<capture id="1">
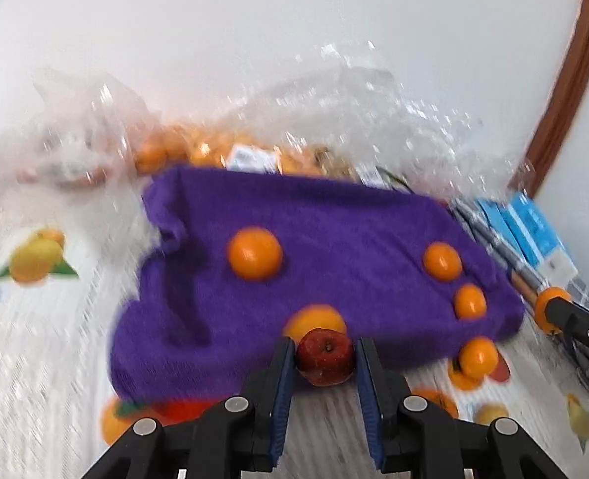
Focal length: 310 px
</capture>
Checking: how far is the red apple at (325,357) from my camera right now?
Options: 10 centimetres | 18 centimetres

10 centimetres

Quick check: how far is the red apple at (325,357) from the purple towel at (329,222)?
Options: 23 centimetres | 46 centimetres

23 centimetres

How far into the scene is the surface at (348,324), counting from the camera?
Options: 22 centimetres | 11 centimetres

22 centimetres

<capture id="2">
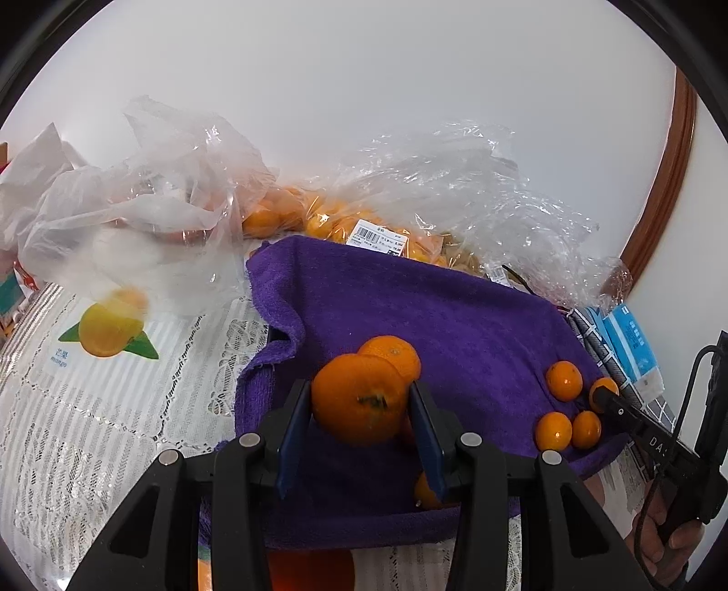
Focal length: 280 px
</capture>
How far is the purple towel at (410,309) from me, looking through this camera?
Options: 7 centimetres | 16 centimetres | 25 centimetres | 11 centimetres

25 centimetres

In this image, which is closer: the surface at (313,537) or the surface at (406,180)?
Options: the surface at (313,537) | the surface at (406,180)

the surface at (313,537)

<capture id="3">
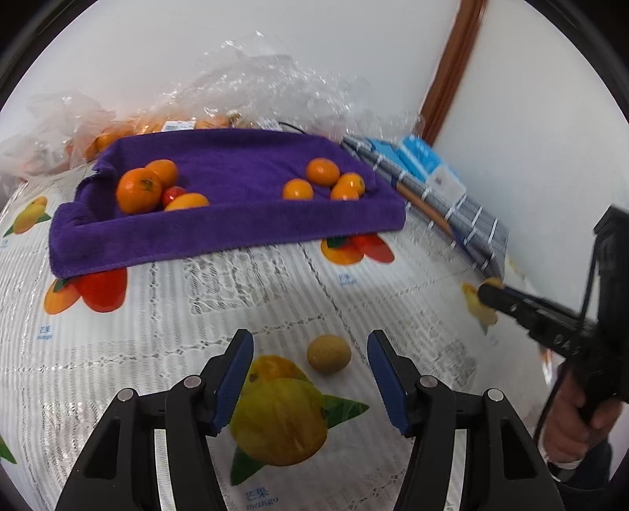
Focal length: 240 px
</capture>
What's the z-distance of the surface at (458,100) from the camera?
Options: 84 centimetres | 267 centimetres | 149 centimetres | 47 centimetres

47 centimetres

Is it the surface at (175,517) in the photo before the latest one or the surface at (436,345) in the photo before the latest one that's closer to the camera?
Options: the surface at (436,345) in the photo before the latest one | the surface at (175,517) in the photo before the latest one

the surface at (175,517) in the photo before the latest one

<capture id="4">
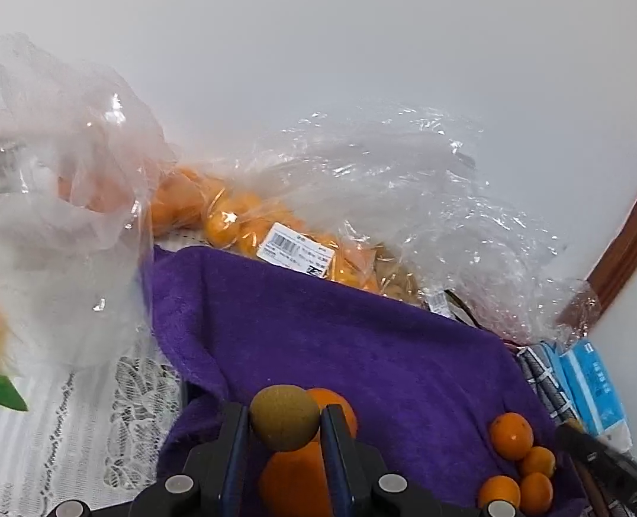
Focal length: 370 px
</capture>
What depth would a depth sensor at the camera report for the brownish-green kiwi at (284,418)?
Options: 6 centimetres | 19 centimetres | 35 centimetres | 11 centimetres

11 centimetres

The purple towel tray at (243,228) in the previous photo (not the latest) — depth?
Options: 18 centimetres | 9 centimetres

18 centimetres

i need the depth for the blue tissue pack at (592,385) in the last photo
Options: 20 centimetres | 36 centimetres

36 centimetres

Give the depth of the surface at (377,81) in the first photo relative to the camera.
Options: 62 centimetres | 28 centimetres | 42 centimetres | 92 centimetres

42 centimetres

